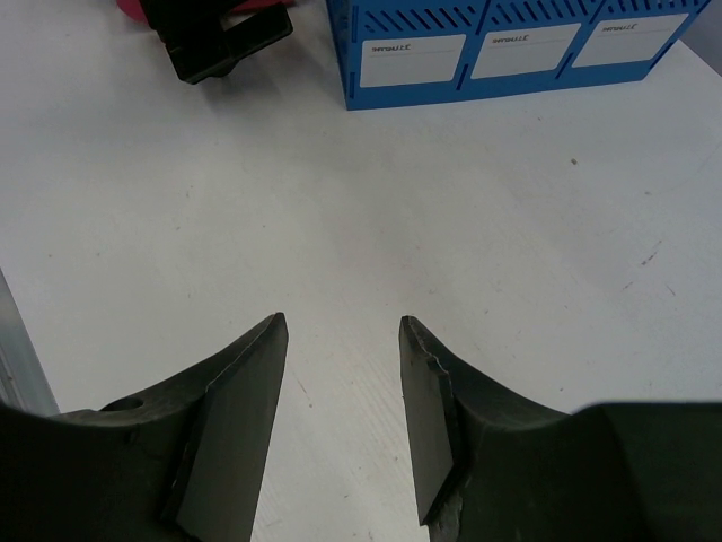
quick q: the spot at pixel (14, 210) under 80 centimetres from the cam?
Yes

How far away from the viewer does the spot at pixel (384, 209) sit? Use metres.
About 0.389 metres

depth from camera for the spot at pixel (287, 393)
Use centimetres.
About 32.9 centimetres

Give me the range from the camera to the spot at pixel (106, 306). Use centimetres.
About 34.3 centimetres

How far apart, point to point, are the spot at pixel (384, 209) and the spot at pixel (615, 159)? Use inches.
About 9.2 inches

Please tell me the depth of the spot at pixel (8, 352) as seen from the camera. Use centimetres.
About 32.8 centimetres

